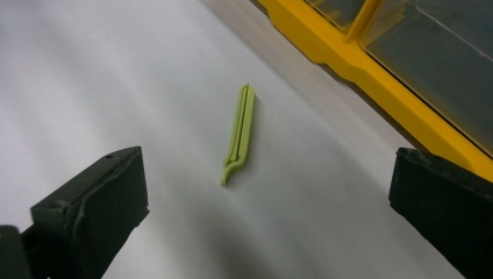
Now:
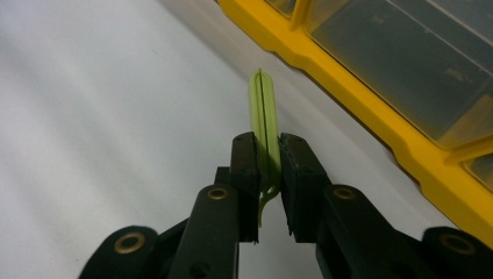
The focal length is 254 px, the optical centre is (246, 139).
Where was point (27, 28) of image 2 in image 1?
[77, 21]
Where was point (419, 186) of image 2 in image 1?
hidden
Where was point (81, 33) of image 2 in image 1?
[130, 29]
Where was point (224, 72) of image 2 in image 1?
[271, 79]
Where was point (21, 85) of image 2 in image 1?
[65, 73]
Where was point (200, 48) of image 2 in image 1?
[247, 54]
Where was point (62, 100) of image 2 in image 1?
[104, 91]
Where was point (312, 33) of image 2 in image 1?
[367, 46]
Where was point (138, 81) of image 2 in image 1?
[184, 80]
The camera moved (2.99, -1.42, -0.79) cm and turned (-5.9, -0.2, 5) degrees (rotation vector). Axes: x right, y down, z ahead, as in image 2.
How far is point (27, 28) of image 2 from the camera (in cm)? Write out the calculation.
Match in image 1: (77, 21)
Lens distortion: small
Without the rotation = (77, 21) rotated by (5.9, 0.2, -5) degrees = (58, 4)
Disparity in x = 58 - 27 = 31 px
Pixels from centre = 58 - 246 = -188 px
Depth = (focal length × move right - pixels from centre × move ahead) / disparity = (254 × 2.99 - (-188) × (-0.79)) / 31 = (759.46 - 148.52) / 31 = 610.94 / 31 = 19.7 cm
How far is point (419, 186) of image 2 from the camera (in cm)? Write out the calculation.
Match in image 1: hidden, so can't triangulate
Depth ≈ 16.0 cm
